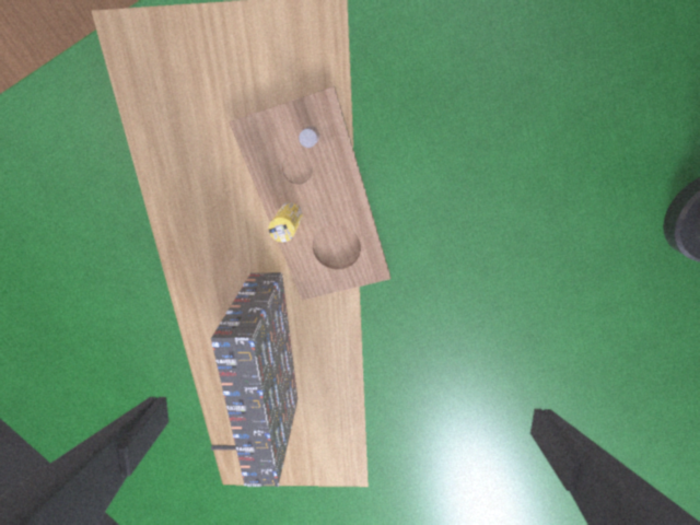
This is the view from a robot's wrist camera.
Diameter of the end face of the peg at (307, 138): 16 mm
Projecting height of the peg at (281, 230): 47 mm
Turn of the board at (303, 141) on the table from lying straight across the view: 73°
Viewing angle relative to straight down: 25°
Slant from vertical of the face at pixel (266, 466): 90°
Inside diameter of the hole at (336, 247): 52 mm
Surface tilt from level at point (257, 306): 90°
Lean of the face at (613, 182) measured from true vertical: 90°
